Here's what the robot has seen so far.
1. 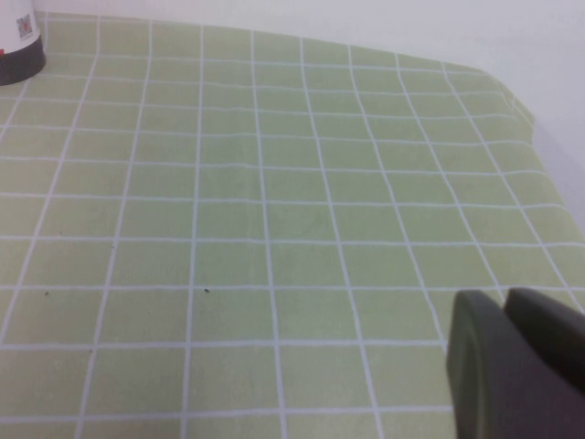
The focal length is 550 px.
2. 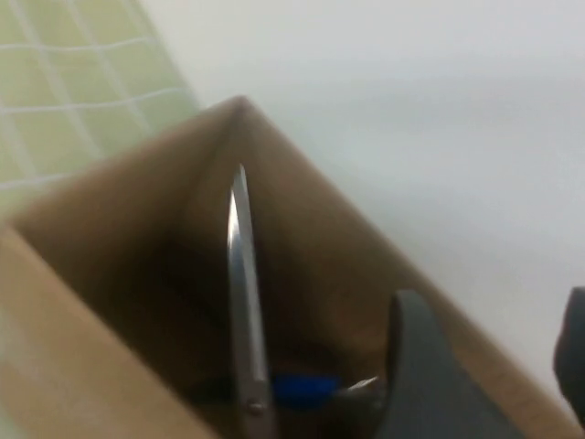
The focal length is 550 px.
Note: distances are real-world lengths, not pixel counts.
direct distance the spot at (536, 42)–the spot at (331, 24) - 5.1 inches
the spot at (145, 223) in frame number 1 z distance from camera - 14.4 inches
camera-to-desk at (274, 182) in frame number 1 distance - 16.3 inches
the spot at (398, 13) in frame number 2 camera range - 14.2 inches
